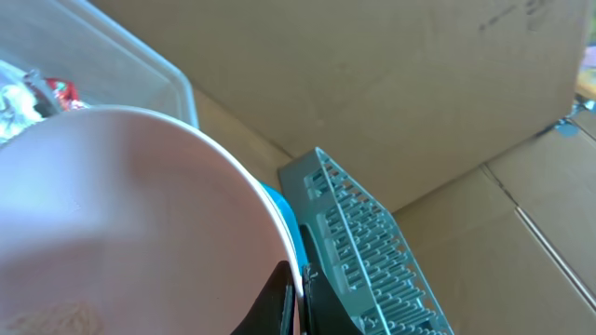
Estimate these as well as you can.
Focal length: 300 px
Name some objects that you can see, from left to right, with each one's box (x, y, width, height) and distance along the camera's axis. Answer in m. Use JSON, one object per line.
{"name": "clear plastic container", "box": [0, 0, 198, 127], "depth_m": 0.282}
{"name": "cardboard box", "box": [93, 0, 497, 211], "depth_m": 0.771}
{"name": "blue plastic object", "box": [262, 182, 46, 93], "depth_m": 0.582}
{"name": "gray plastic basket", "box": [279, 148, 174, 187], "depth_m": 0.533}
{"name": "cardboard box", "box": [396, 130, 200, 205], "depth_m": 1.009}

